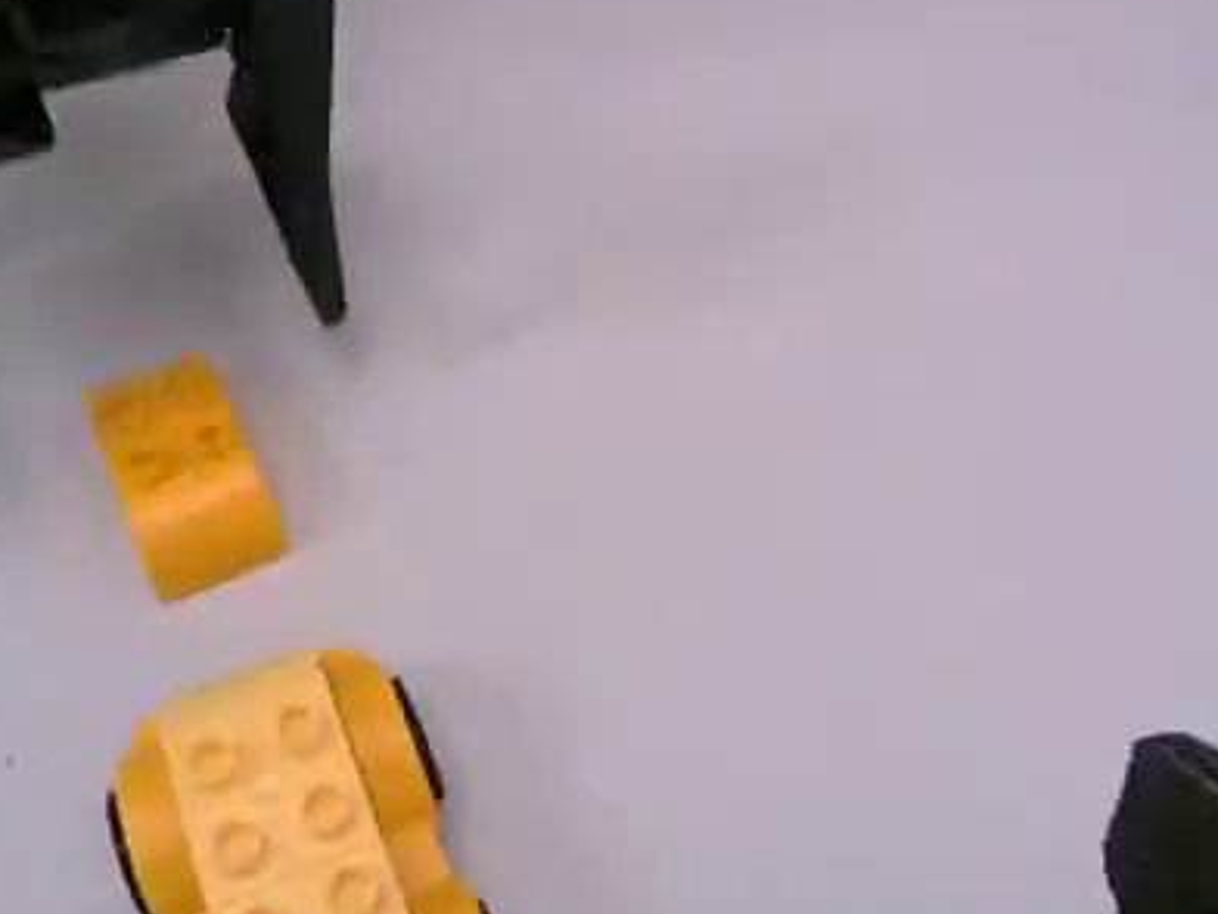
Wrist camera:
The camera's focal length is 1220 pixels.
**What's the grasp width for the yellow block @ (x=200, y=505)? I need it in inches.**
1.2 in

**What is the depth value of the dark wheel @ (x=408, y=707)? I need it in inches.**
9.6 in

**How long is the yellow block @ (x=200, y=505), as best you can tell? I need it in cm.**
5.4 cm

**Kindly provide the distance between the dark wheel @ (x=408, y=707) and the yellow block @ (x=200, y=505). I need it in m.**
0.070 m

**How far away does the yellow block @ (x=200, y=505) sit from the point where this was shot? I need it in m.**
0.275 m

